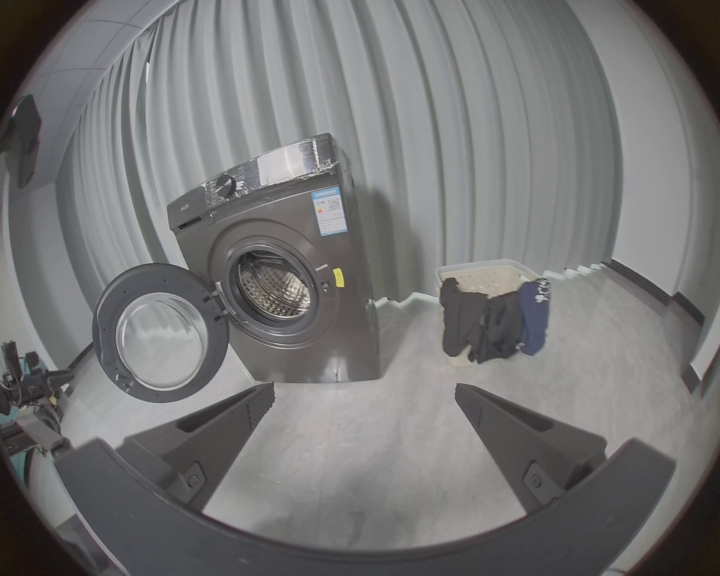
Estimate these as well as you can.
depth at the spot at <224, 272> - 55.4 cm
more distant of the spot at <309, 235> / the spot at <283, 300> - the spot at <283, 300>
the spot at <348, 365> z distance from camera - 69.5 cm
